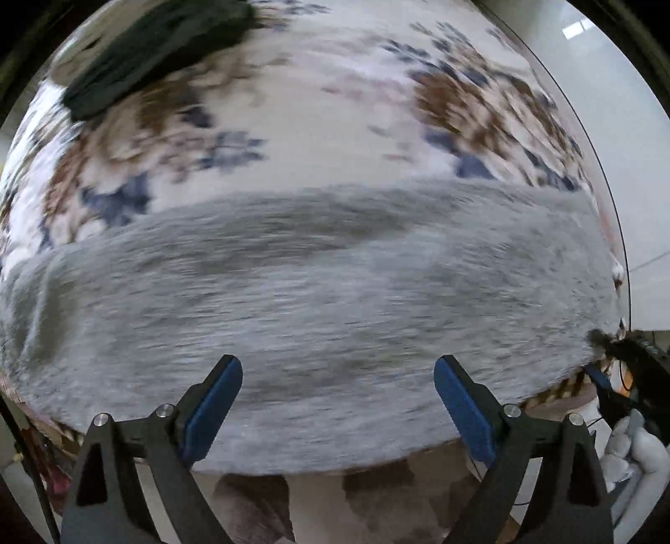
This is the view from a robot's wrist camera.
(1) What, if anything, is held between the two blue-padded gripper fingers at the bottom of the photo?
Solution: Nothing
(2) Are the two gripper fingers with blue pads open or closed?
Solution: Open
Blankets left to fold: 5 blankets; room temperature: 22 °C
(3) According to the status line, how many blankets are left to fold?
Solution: There are 5 blankets left to fold.
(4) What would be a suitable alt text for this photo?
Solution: An open gripper with blue pads faces a fuzzy grey blanket lying across floral bedding.
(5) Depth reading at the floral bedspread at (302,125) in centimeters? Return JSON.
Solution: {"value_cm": 22.9}
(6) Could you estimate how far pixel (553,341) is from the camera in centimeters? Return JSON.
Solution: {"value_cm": 22.0}
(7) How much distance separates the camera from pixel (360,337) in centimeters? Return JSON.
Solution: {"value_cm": 20.9}
